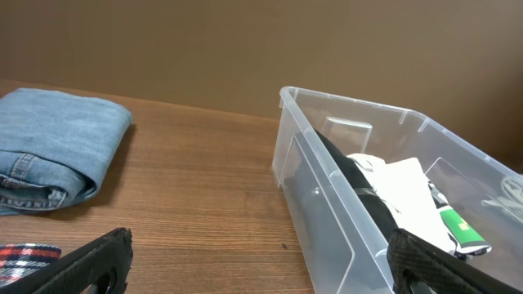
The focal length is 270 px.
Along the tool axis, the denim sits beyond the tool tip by ten inches.
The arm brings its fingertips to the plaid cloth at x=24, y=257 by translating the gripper seven inches to the left, three inches down and three inches forward.
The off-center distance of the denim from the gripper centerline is ten inches to the left.
